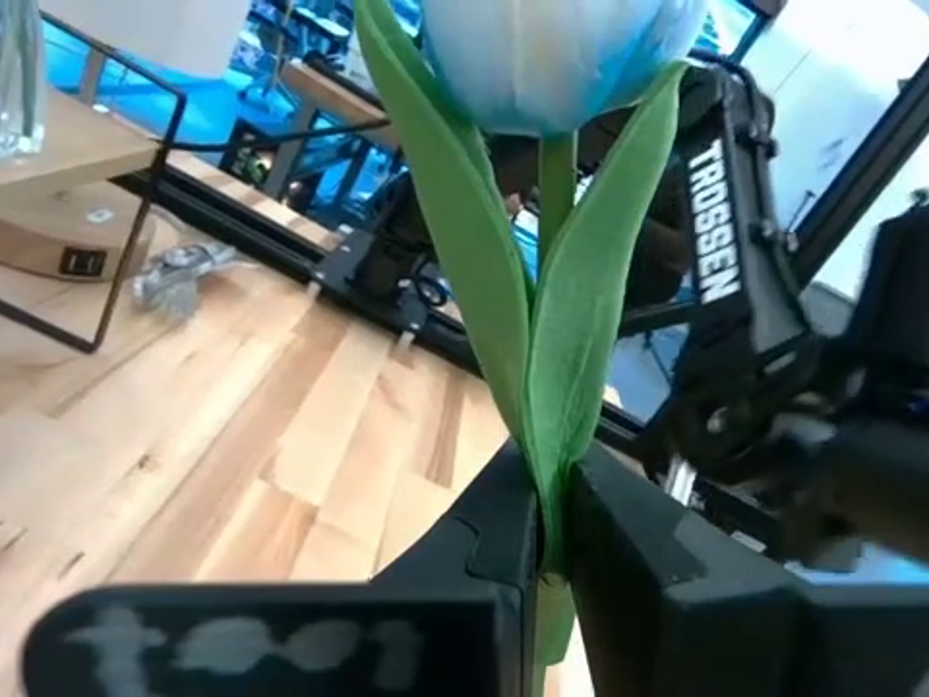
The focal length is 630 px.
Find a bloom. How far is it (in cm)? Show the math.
Location: (542, 60)
Opposite edges: (432, 67), (662, 67)
Size in the image = 662 - 432 = 230 px
Real size ~ 3.1 cm
Distance = focal length * real size / size in the image = 630 * 3.1 / 230 = 8.5 cm
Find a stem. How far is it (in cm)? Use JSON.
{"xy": [556, 181], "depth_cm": 8.8}
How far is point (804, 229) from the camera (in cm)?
63.3
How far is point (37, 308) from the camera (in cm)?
41.3
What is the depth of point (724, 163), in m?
0.334
